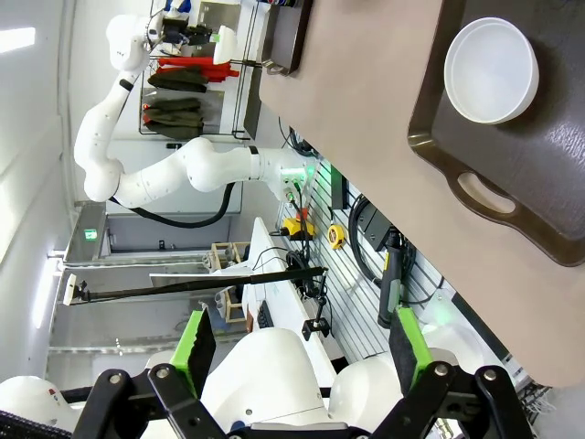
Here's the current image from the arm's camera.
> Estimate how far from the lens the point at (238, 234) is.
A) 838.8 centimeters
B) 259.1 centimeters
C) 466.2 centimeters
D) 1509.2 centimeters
C)
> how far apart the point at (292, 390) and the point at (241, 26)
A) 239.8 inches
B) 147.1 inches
B)
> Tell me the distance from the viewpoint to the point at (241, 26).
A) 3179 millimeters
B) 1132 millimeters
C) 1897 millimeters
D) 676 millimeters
A)
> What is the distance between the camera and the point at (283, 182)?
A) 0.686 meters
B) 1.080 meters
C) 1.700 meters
B)
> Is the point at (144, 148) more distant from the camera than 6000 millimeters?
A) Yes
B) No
B)
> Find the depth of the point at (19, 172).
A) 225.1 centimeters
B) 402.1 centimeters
A)
